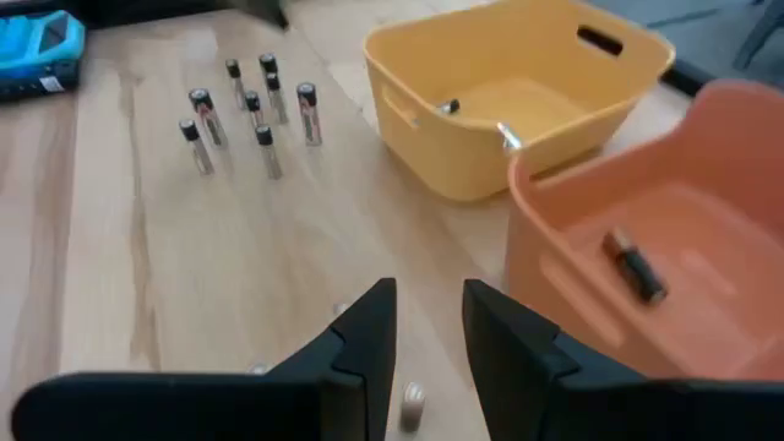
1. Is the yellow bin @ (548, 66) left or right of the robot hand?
Right.
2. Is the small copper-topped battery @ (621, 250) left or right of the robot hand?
Right.
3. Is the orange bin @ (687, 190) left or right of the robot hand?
Right.
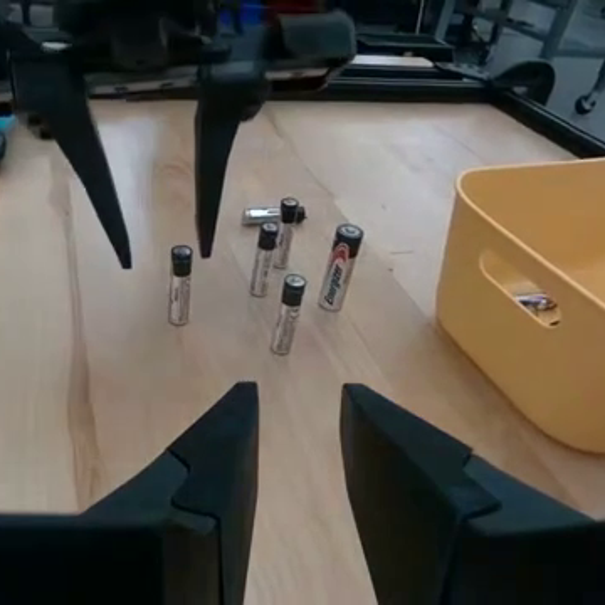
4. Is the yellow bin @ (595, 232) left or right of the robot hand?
Right.
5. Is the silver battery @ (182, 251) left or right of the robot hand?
Left.
